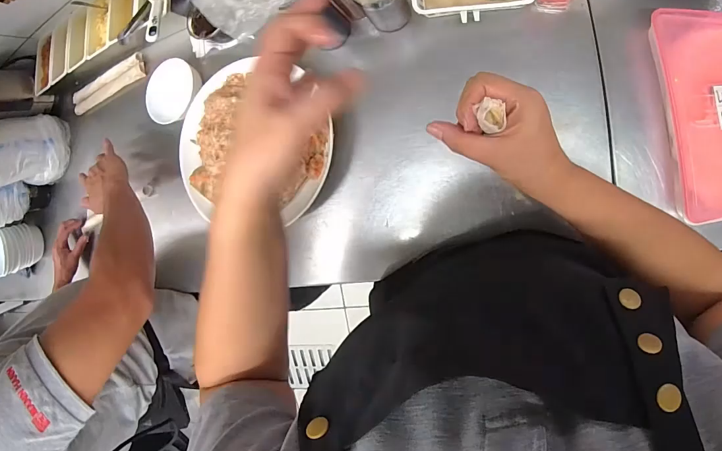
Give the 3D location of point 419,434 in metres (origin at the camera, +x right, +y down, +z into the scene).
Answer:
(0.028, 0.109, 0.192)

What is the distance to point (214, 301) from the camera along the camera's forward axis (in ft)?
1.04

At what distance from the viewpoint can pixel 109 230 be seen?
16.93 inches

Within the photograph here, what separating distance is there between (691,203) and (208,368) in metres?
0.60

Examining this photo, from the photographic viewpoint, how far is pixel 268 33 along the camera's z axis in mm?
254

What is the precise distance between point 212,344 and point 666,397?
1.118ft

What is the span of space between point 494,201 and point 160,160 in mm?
567

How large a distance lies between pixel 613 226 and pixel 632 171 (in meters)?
0.24

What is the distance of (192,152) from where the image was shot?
55.2cm

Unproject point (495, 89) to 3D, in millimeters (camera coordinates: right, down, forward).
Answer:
(102, -108, 293)

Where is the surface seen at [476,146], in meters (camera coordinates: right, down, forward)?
(0.095, -0.067, 0.325)

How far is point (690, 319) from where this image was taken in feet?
0.83

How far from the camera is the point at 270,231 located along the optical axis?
303 mm

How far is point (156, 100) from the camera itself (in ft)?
1.92

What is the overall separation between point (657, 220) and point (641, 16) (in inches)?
15.31

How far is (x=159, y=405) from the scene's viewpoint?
1.787ft

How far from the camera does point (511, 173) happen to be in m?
0.32
